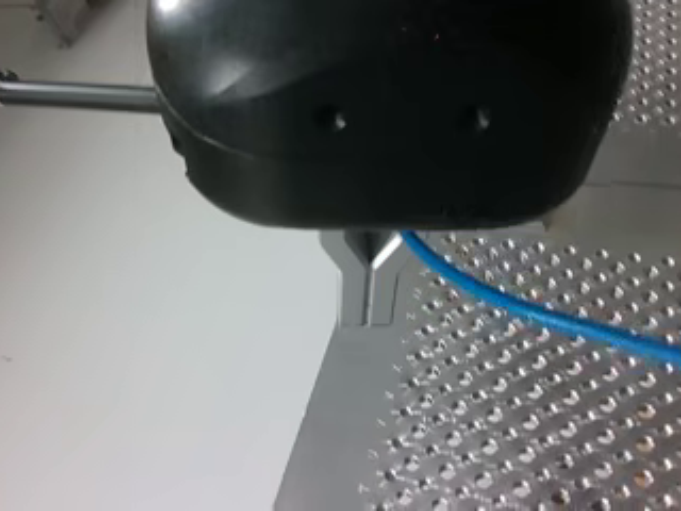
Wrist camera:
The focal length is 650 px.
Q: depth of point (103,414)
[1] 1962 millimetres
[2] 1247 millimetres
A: 2
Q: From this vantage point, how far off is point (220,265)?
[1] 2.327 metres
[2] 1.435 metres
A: 2
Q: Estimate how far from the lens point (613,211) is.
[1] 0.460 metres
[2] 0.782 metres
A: 1
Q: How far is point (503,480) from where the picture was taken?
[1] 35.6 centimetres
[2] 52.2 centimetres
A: 1
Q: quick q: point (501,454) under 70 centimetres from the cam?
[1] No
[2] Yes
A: 2
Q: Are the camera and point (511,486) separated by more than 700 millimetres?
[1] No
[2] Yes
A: 1
